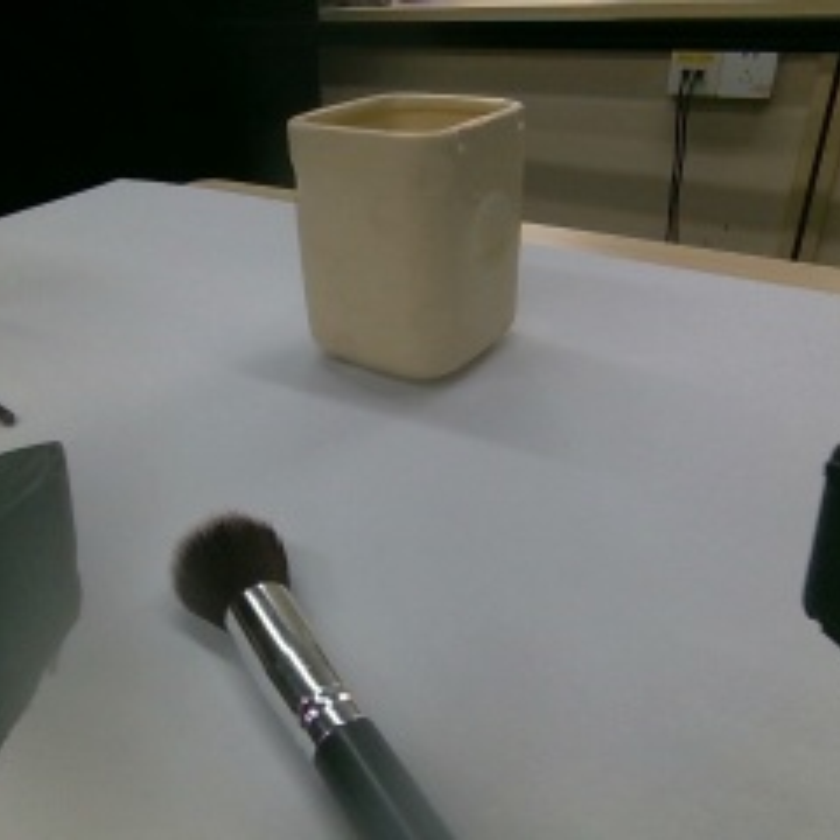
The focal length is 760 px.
To grasp the cream square ceramic cup at column 411, row 159, what opening width is needed in millimetres? -> Approximately 97 millimetres.
how far the cream square ceramic cup at column 411, row 159 from the brush handle at column 358, row 764
I need it in millimetres. -> Approximately 209 millimetres.
Say the depth of the brush handle at column 358, row 764. I need it in millimetres. -> Approximately 165 millimetres.
